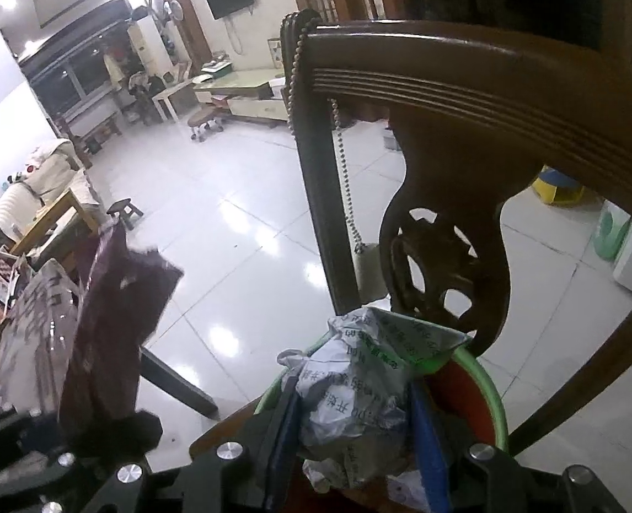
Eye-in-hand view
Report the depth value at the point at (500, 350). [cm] 92.8 cm.
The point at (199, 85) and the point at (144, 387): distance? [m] 3.333 m.
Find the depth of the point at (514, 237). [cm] 122.9 cm.
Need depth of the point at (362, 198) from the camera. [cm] 165.3 cm.
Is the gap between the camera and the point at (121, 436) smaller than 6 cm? No.
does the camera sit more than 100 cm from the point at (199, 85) Yes.
